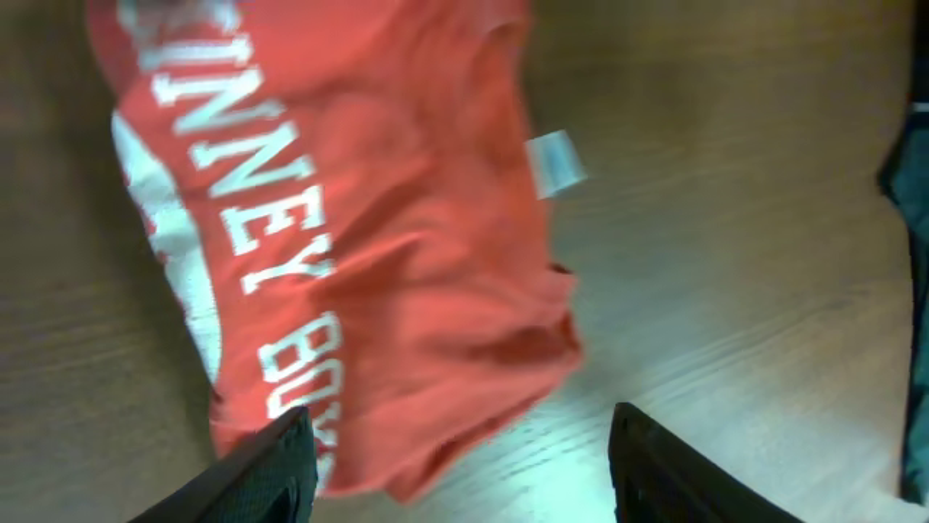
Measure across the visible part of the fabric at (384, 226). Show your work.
Real size ≈ 17.9 cm
Edges: (164, 264), (538, 201)
Apparent size = sqrt((538 - 164)^2 + (264 - 201)^2) = 379 px
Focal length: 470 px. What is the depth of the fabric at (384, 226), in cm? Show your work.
Depth = focal length * real size / apparent size = 470 * 17.9 / 379 = 22.2 cm
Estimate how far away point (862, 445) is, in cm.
55.3
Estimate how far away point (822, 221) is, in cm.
47.1
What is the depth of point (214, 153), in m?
0.187
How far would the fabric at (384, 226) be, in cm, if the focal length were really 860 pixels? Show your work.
Depth = focal length * real size / apparent size = 860 * 17.9 / 379 = 40.6 cm
